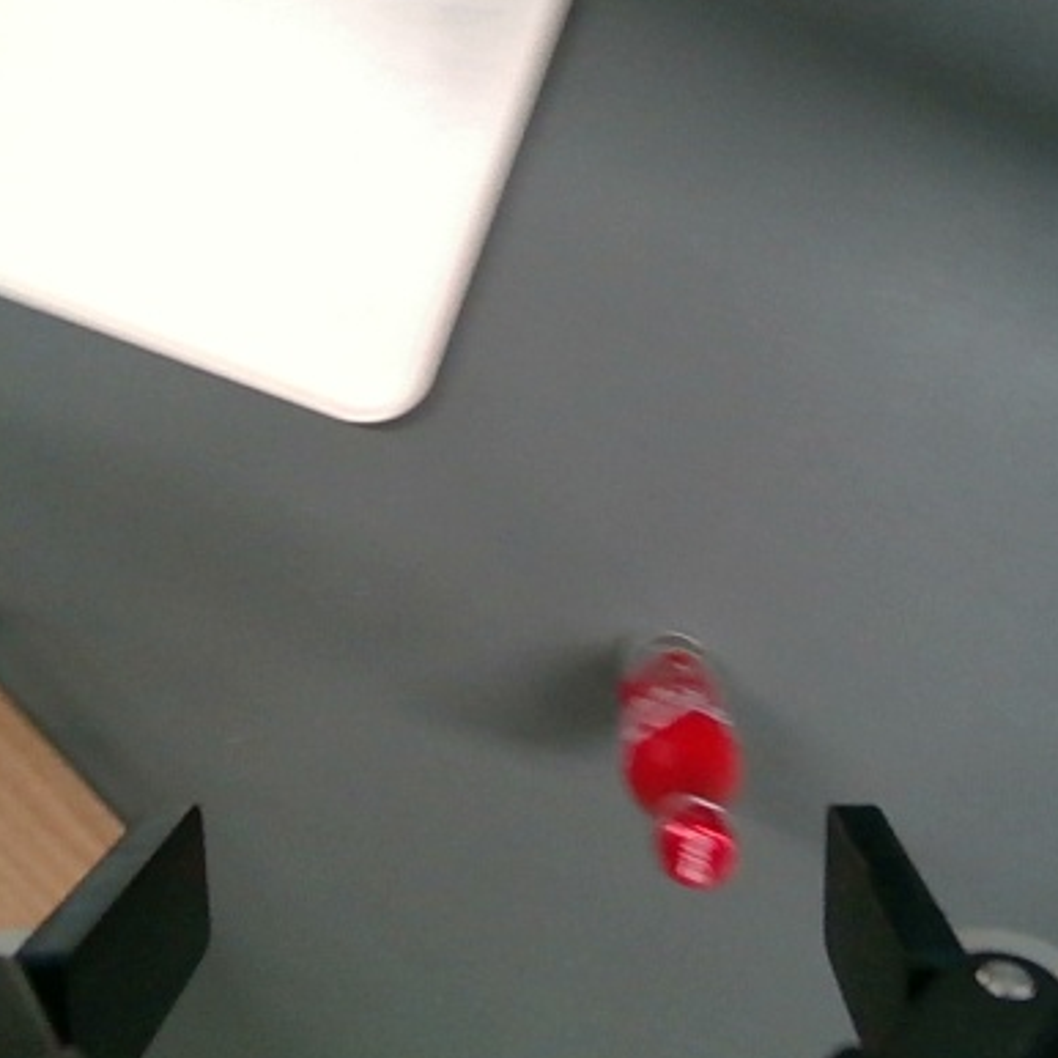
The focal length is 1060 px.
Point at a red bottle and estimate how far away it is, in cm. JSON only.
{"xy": [675, 730], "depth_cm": 45.9}
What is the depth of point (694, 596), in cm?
57.4
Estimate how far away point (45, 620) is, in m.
0.581
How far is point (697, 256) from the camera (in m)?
0.543
